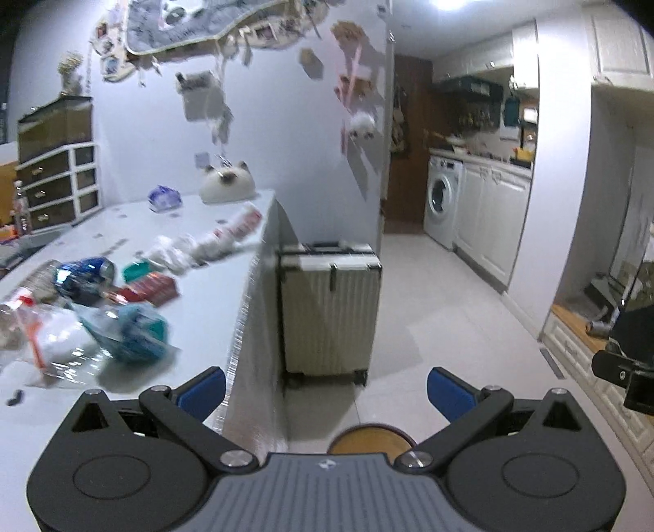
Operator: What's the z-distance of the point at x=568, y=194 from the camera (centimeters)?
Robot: Seen from the camera, the point at x=568, y=194 lies at a depth of 115.3 cm.
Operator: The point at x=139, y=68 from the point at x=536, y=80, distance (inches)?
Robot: A straight line from the point at x=139, y=68 to the point at x=536, y=80 would be 81.6 in long.
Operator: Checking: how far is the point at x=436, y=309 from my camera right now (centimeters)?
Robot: The z-distance from the camera to the point at x=436, y=309 is 178.2 cm.
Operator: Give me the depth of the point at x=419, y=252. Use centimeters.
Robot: The camera sees the point at x=419, y=252 at a depth of 261.1 cm.
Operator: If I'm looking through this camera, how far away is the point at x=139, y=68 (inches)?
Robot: Seen from the camera, the point at x=139, y=68 lies at a depth of 28.8 in.
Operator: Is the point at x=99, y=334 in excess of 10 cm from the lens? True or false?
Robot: true
